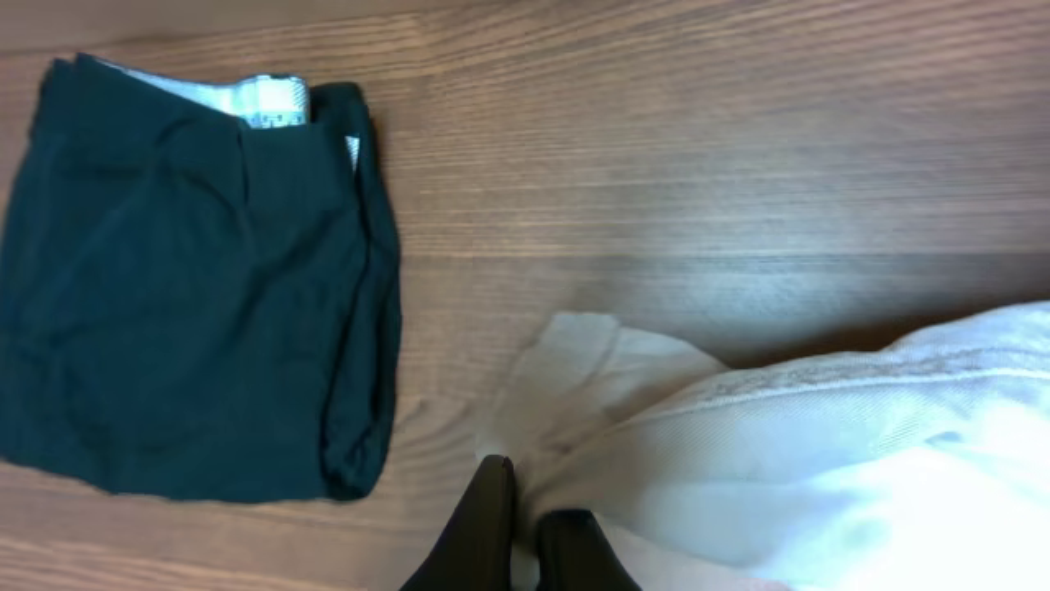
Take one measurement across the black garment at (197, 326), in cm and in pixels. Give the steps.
True size ≈ 24.1 cm
Edge pixels: (183, 497), (215, 111)
Size in the image = sqrt((215 - 183)^2 + (497 - 111)^2) = 387 px
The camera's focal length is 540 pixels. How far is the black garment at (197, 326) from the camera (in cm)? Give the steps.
Depth = focal length * true size / size in the image = 540 * 24.1 / 387 = 33.6 cm
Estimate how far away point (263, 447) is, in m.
0.304
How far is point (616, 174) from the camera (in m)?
0.321
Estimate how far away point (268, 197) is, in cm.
30.9
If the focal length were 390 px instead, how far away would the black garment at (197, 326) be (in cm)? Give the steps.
Depth = focal length * true size / size in the image = 390 * 24.1 / 387 = 24.3 cm
